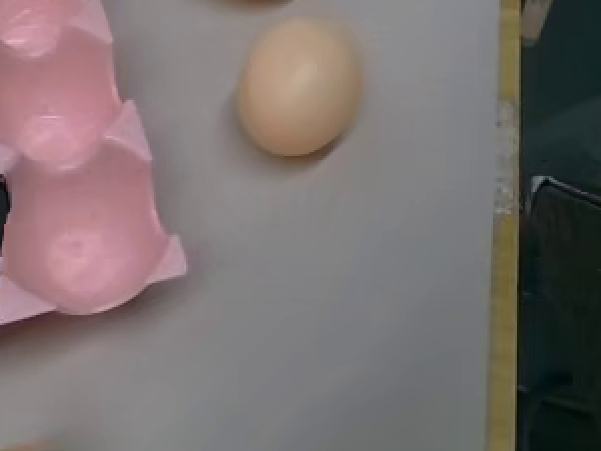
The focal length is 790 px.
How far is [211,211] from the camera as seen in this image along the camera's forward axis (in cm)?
23.7

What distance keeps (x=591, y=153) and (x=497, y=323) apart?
0.880 ft

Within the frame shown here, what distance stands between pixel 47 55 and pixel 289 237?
9.3 centimetres

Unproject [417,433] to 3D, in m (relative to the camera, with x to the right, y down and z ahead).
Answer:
(0.029, 0.053, 0.210)

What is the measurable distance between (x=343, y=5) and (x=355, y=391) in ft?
0.500

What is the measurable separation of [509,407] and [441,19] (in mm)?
151

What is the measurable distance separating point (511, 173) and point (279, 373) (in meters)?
0.105

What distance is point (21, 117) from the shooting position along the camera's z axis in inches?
9.19

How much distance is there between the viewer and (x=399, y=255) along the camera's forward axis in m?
0.239

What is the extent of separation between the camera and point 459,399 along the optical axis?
21.7 centimetres

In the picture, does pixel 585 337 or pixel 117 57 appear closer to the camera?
pixel 585 337

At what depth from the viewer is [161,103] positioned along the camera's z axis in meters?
0.259

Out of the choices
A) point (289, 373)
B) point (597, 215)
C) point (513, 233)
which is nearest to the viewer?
point (597, 215)

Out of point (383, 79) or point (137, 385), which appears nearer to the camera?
point (137, 385)

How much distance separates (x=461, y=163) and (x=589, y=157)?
0.234 m

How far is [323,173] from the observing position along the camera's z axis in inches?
9.90

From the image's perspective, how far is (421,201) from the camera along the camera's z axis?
0.251m

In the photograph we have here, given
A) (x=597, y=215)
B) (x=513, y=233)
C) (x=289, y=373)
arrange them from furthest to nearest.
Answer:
1. (x=513, y=233)
2. (x=289, y=373)
3. (x=597, y=215)

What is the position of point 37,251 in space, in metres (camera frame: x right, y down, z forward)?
(-0.073, 0.007, 0.212)

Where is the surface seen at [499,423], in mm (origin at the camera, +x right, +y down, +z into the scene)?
(50, 51, 215)

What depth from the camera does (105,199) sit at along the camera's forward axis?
0.716 feet

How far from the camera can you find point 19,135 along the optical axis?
0.233 m
